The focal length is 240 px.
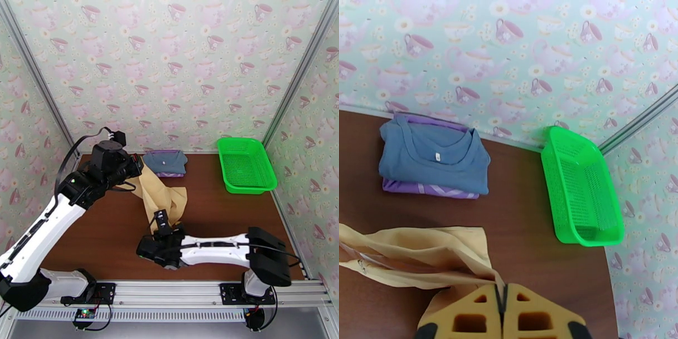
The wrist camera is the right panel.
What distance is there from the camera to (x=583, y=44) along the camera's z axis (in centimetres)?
46.4

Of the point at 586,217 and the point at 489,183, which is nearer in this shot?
the point at 489,183

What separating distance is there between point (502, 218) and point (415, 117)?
32.2cm

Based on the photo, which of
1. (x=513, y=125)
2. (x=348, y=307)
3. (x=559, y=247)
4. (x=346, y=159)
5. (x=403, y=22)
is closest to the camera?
(x=348, y=307)

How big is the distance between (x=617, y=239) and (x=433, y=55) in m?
0.69

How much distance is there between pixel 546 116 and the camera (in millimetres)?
668

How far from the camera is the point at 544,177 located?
0.71 m

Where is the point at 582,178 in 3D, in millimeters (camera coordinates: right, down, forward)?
(264, 32, 814)

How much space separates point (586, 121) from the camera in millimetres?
710

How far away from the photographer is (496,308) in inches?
2.63

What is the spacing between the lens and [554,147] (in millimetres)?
651

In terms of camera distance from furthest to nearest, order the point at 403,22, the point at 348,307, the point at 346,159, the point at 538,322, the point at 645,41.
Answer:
the point at 645,41, the point at 346,159, the point at 403,22, the point at 348,307, the point at 538,322

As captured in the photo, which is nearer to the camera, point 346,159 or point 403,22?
point 403,22

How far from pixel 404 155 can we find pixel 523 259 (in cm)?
35.6

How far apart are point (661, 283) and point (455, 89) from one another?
2.740ft

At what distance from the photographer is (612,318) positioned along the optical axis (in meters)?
0.58

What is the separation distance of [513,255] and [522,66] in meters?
0.44

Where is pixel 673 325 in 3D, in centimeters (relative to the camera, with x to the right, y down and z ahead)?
(53.5, 49.5, 45.7)

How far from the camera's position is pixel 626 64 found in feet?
1.69

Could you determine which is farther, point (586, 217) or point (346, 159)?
point (586, 217)

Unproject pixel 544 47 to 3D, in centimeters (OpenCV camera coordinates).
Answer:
(7.9, -27.1, 46.3)

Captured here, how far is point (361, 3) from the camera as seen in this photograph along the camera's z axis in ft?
0.91

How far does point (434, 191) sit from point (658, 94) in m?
0.73
